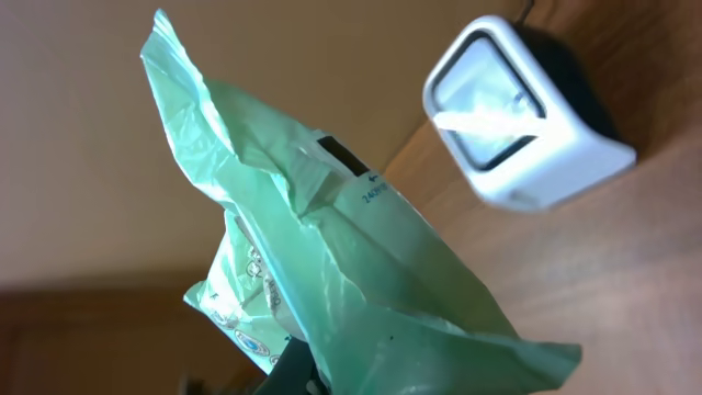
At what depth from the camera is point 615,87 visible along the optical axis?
0.24 m

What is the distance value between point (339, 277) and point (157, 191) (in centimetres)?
51.9

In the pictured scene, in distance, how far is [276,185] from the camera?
8.7cm

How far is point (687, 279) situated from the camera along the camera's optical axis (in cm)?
20.3

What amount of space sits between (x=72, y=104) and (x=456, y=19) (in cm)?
37.7

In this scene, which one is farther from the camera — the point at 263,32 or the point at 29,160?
the point at 29,160

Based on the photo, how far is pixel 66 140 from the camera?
39.1 centimetres

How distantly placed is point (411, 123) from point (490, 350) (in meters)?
0.41

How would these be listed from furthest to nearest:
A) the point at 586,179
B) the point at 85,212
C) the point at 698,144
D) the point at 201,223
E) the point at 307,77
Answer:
the point at 201,223
the point at 85,212
the point at 307,77
the point at 586,179
the point at 698,144

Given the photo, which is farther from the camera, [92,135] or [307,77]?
[92,135]

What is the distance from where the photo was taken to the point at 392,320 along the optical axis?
73mm

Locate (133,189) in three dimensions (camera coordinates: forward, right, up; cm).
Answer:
(50.1, -30.4, 1.0)

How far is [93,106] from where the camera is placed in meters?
0.35

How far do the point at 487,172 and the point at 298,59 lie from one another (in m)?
0.20

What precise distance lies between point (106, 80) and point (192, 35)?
10.0 centimetres

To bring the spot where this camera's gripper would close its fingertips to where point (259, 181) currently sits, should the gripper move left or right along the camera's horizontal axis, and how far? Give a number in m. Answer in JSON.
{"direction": "left", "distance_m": 0.022}

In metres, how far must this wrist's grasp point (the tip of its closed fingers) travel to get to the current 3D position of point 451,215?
0.33

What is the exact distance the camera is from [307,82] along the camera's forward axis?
0.37 m

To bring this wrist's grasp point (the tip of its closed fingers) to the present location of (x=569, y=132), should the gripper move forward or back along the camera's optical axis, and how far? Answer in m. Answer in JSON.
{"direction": "forward", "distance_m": 0.114}

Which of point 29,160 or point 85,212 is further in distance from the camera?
point 85,212

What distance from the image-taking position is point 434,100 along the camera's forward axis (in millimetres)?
291

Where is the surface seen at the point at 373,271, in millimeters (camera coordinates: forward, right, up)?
(80, 6, -17)

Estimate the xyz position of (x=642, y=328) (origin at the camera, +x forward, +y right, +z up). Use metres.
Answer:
(0.222, 0.185, -0.083)

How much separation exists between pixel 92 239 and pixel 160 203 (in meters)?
0.19

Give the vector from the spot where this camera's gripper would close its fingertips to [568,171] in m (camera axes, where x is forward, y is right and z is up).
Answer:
(0.137, 0.145, 0.051)

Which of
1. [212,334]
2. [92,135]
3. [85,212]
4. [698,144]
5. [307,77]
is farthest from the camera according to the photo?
[212,334]

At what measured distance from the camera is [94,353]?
767 millimetres
